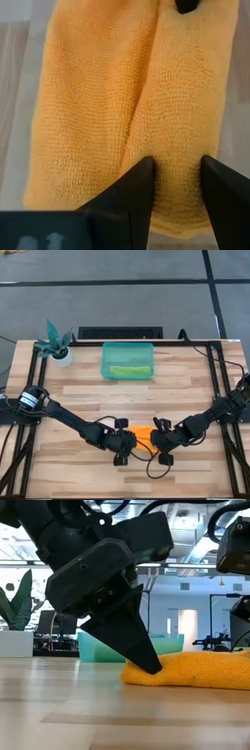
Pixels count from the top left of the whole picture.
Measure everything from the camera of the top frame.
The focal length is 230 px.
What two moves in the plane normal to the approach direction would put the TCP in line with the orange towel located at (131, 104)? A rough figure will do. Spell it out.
one inch left, one inch up
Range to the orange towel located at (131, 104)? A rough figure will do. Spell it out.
five inches
